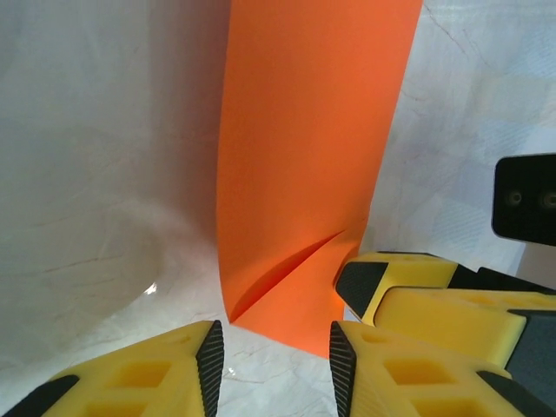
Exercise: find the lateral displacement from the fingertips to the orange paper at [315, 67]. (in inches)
0.5in right.

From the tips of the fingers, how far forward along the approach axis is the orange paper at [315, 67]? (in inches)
1.8in.

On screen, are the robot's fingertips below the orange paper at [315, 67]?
Yes.

